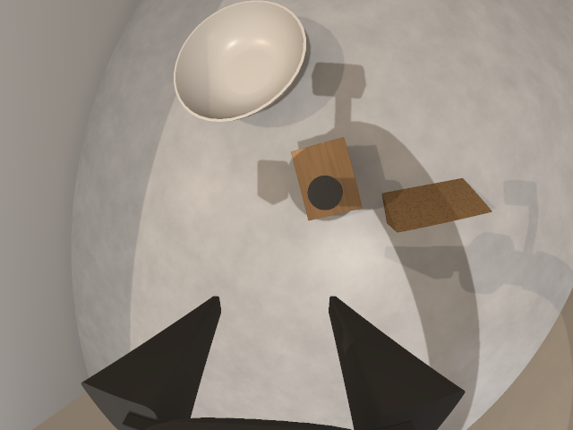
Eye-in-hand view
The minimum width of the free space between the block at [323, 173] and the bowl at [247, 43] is 5.3 centimeters.
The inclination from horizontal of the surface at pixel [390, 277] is 0°.
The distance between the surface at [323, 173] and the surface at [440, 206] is 12.4 centimeters.
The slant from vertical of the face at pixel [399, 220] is 30°.
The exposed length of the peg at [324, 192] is 4.3 centimeters.
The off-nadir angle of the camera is 15°.
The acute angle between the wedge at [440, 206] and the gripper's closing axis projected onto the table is 11°.
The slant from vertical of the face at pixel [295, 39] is 31°.
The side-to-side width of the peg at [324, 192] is 2.6 centimeters.
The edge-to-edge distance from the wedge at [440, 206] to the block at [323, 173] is 2.7 centimeters.
